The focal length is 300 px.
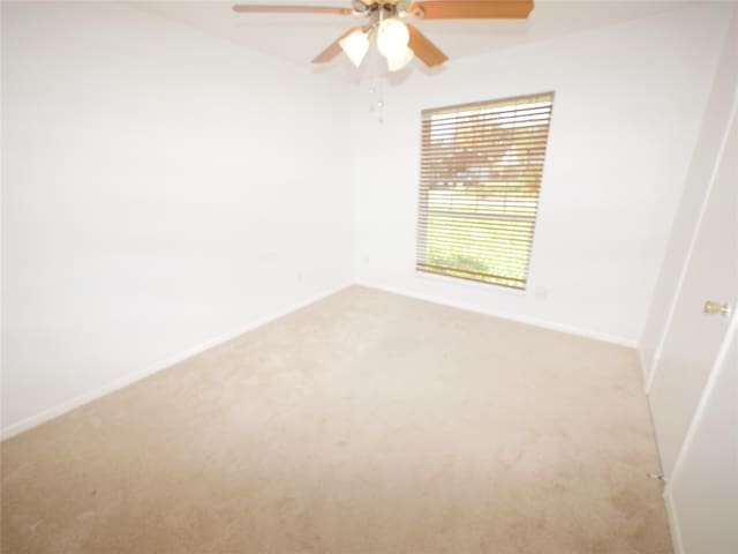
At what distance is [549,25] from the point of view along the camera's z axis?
6.90 feet

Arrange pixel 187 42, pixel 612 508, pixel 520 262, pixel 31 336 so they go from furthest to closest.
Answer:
pixel 520 262, pixel 187 42, pixel 31 336, pixel 612 508

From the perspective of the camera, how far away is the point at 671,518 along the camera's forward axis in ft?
3.97

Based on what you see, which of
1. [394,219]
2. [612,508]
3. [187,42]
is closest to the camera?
[612,508]

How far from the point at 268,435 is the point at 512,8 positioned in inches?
87.3

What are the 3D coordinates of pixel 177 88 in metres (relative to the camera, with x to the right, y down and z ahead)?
(-1.27, -1.24, 2.01)

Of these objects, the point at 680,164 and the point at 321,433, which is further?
the point at 680,164

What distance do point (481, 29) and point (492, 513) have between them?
113 inches

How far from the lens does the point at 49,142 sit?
1.58m

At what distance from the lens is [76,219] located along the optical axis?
1.72 metres

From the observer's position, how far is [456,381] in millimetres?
2104

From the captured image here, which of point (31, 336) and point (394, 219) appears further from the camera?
point (394, 219)

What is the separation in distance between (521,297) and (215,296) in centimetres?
274

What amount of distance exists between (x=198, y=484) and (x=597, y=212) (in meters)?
3.11

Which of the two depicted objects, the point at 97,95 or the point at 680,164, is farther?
the point at 680,164

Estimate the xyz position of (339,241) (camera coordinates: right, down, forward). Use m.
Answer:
(-0.35, -0.42, 3.64)

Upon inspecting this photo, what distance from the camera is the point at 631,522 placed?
4.00 feet

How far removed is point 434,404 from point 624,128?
234 cm

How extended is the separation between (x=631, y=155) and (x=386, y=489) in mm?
2692

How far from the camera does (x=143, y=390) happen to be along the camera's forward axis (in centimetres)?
202

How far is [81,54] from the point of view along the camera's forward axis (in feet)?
5.30

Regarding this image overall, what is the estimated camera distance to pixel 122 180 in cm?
185

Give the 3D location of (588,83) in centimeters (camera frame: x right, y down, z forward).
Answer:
(161, -142, 224)
